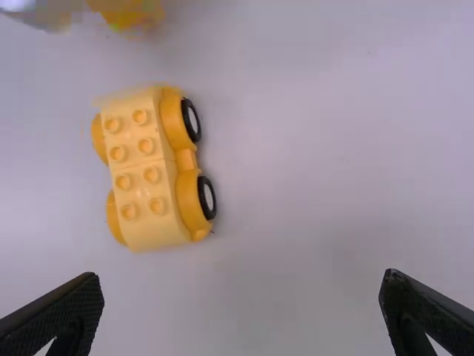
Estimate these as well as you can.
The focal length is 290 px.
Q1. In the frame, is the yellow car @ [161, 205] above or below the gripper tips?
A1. Above.

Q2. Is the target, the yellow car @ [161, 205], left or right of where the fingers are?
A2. Left.

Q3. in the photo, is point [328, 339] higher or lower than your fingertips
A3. Lower.

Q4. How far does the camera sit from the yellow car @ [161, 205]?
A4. 14.9 centimeters.

